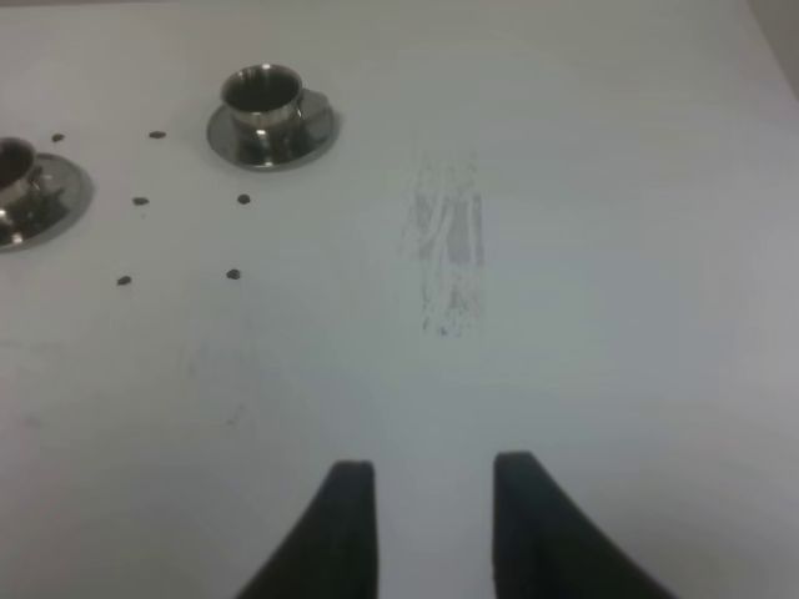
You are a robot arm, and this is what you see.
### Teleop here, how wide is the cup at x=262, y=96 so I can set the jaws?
roughly 5.5 centimeters

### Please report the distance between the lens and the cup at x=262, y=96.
roughly 55.4 centimeters

